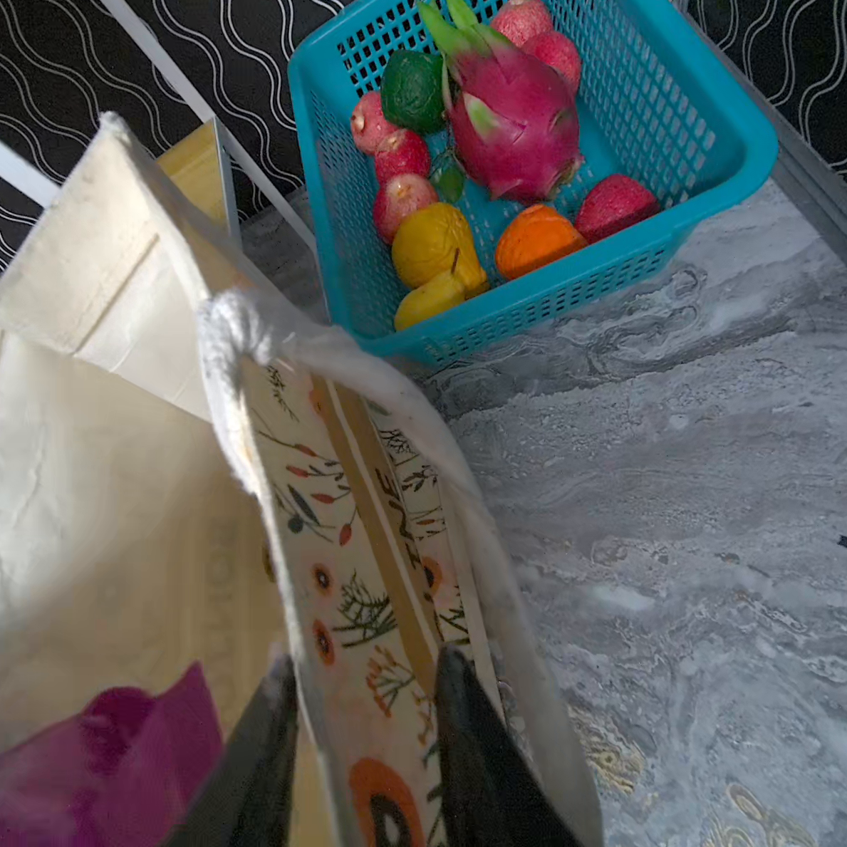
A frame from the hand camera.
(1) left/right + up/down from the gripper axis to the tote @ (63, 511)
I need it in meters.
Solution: left by 0.125, then down by 0.039
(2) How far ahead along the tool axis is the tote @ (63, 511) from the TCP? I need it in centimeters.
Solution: 10.0
